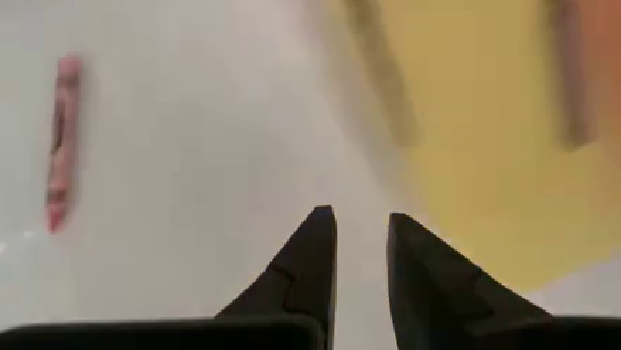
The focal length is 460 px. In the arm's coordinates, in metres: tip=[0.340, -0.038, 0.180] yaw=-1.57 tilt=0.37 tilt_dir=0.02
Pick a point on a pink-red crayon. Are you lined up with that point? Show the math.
Pink-red crayon: at (71, 61)
Spot straight below the gripper: (336, 187)
Offset right in the picture: about -0.158 m
Offset up in the picture: about 0.074 m
Picture right, in the arm's axes = (cos(yaw), sin(yaw)) = (cos(-1.57), sin(-1.57)) = (0.001, -1.000)
Picture up, in the arm's axes = (-sin(yaw), cos(yaw)) = (1.000, 0.001)
Move = offset right * picture right + offset up * picture up = -0.158 * (0.001, -1.000) + 0.074 * (1.000, 0.001) = (0.074, 0.158) m
New position = tip + move = (0.340, -0.038) + (0.074, 0.158) = (0.414, 0.120) m
Length of the move = sqrt(0.074^2 + 0.158^2) = 0.174 m
Lined up (within 0.02 m)? 0.174 >= 0.02, so no
